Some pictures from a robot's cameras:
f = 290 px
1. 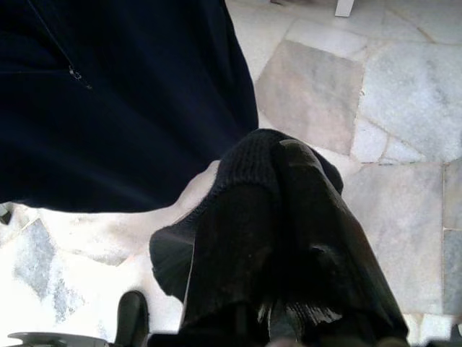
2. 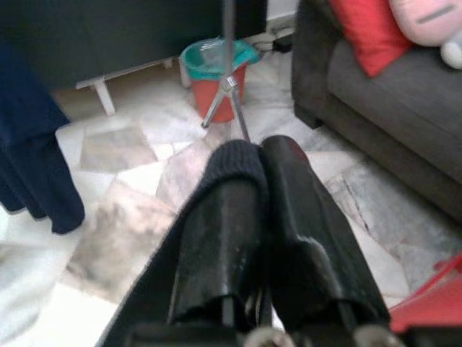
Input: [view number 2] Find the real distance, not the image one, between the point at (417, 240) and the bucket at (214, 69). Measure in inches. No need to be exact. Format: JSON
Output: {"result_in": 34}
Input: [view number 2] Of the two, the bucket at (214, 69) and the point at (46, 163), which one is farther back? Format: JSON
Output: {"result": "bucket at (214, 69)"}
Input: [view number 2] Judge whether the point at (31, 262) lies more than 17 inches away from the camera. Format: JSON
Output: {"result": true}
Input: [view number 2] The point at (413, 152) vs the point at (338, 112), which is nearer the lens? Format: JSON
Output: {"result": "point at (413, 152)"}
